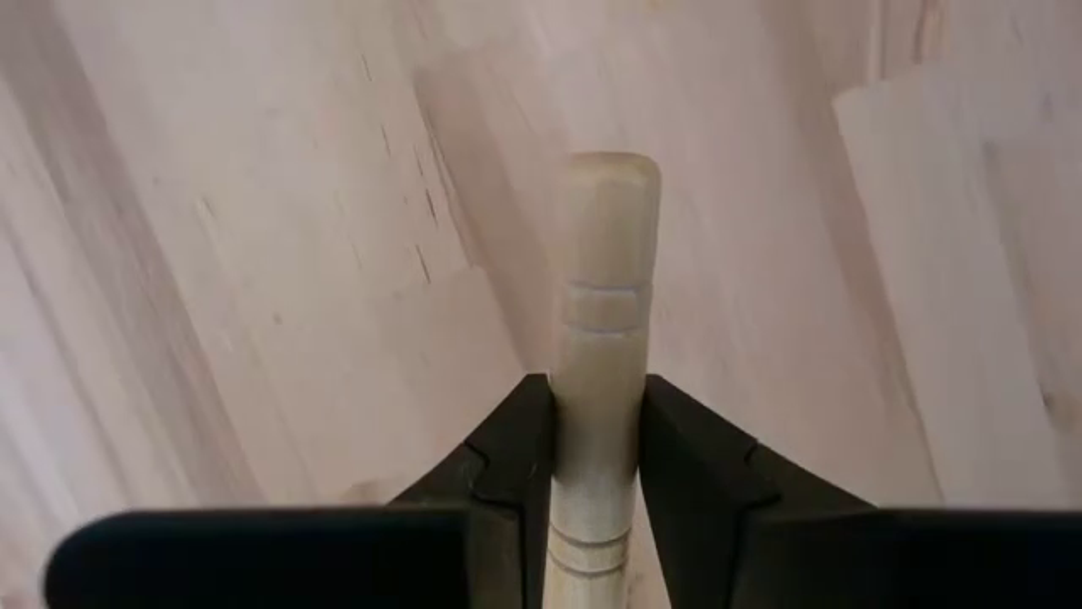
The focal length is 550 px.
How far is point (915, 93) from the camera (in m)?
0.195
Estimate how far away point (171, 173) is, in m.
0.199
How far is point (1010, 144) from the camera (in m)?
0.197
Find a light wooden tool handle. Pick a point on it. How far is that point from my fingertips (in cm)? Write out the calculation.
Where the fingertips would meet: pixel (596, 405), depth ≈ 11.0 cm
Light wooden tool handle: pixel (611, 178), depth ≈ 8.1 cm
Ahead = object depth - fingertip depth = 8.1 - 11.0 = -2.9 cm
Right of the fingertips ≈ 0.0 cm
Down from the fingertips ≈ -3.9 cm
Distance = √(ahead² + right² + down²) = √((-2.9)² + 0.0² + (-3.9)²) = 4.9 cm
